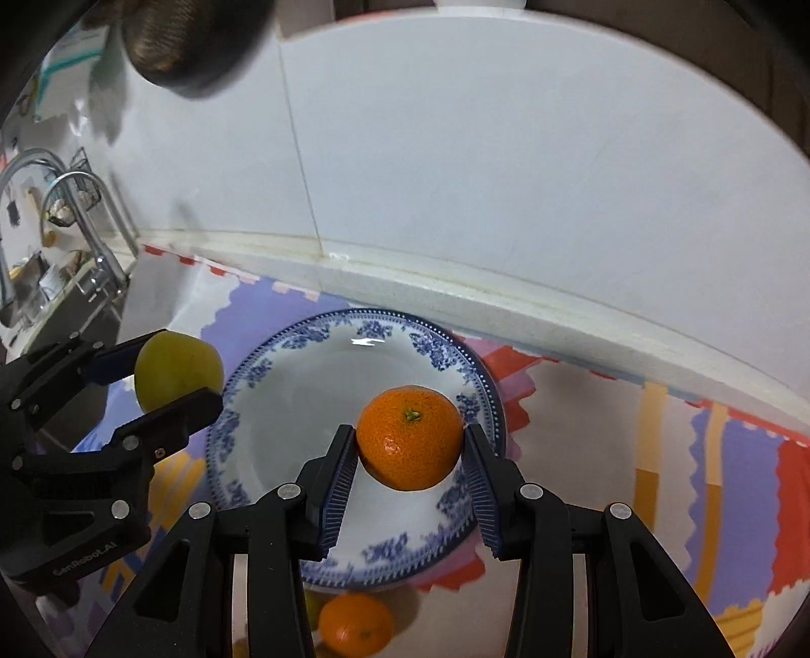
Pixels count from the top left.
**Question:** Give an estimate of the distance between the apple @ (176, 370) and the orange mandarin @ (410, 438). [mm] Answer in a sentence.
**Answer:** Between the apple @ (176, 370) and the orange mandarin @ (410, 438), the distance is 105 millimetres.

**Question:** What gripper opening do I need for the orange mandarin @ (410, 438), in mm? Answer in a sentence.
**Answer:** From the image, the width of the orange mandarin @ (410, 438) is estimated at 38 millimetres.

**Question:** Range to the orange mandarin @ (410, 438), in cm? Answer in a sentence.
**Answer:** Seen from the camera, the orange mandarin @ (410, 438) lies at a depth of 10.1 centimetres.

